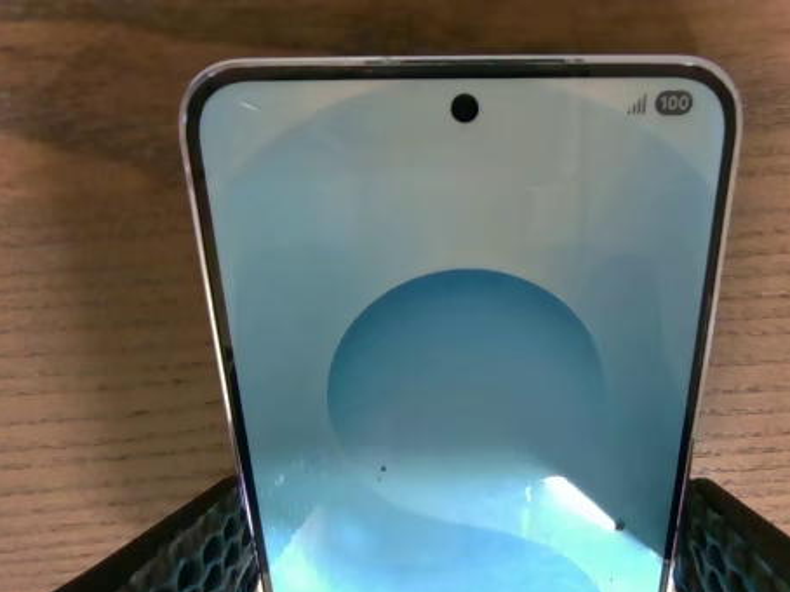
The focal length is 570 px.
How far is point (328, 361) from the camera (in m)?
0.079
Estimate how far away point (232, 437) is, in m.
0.083
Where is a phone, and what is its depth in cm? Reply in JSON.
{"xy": [461, 208], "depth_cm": 7.2}
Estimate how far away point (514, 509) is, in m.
0.089
